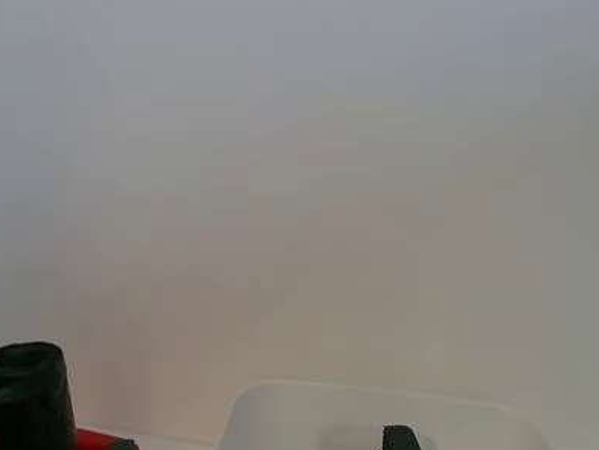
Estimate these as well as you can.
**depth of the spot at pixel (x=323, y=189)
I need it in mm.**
About 419 mm.

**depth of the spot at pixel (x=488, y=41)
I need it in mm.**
About 374 mm.

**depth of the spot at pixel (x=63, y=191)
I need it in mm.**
About 450 mm.

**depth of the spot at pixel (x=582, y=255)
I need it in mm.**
About 406 mm.

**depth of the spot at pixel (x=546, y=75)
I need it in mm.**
About 375 mm.

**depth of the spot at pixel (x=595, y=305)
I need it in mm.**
About 416 mm.

